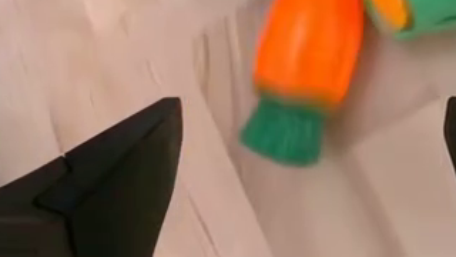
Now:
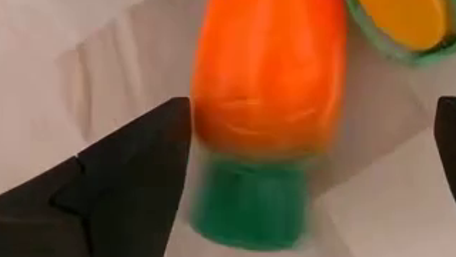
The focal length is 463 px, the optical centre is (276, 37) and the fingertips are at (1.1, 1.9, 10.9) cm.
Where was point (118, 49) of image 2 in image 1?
[228, 37]
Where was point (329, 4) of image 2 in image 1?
[352, 3]
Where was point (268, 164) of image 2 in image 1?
[298, 108]
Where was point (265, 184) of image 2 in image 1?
[296, 121]
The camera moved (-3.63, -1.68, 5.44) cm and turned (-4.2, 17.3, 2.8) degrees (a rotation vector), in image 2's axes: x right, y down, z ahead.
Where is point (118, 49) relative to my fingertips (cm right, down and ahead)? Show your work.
In image 1: (228, 37)
Lens distortion: small
Without the rotation = (228, 37) rotated by (4.2, -17.3, -2.8) degrees = (76, 8)
Disparity in x = 76 − 118 = -42 px
Pixels from centre = 76 − 276 = -200 px
Depth = (focal length × move right − pixels from centre × move ahead) ÷ disparity = (463 × (-3.63) − (-200) × 5.44) ÷ (-42) = (-1680.69 − (-1088)) ÷ (-42) = -592.69 ÷ (-42) = 14.1 cm
Right of the camera = (x − centre x) × depth ÷ focal length = (118 − 276) × 14.1 ÷ 463 = -4.8 cm
Down from the camera = (y − centre y) × depth ÷ focal length = (49 − 37) × 14.1 ÷ 463 = 0.4 cm
Offset = (right, down, depth) − fingertips = (-4.8, 0.4, 14.1) − (1.1, 1.9, 10.9) = (-5.9, -1.5, 3.2) cm
Would the fingertips close on that exact spot? no
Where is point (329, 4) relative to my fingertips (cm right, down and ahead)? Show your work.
In image 1: (352, 3)
Lens distortion: small
Without the rotation = (352, 3) rotated by (4.2, -17.3, -2.8) degrees = (209, -32)
Disparity in x = 209 − 329 = -120 px
Pixels from centre = 209 − 276 = -67 px
Depth = (focal length × move right − pixels from centre × move ahead) ÷ disparity = (463 × (-3.63) − (-67) × 5.44) ÷ (-120) = (-1680.69 − (-364.48)) ÷ (-120) = -1316.21 ÷ (-120) = 11.0 cm
Right of the camera = (x − centre x) × depth ÷ focal length = (329 − 276) × 11.0 ÷ 463 = 1.3 cm
Down from the camera = (y − centre y) × depth ÷ focal length = (4 − 37) × 11.0 ÷ 463 = -0.8 cm
Offset = (right, down, depth) − fingertips = (1.3, -0.8, 11.0) − (1.1, 1.9, 10.9) = (0.2, -2.7, 0.1) cm
Would the fingertips close on that exact spot? no
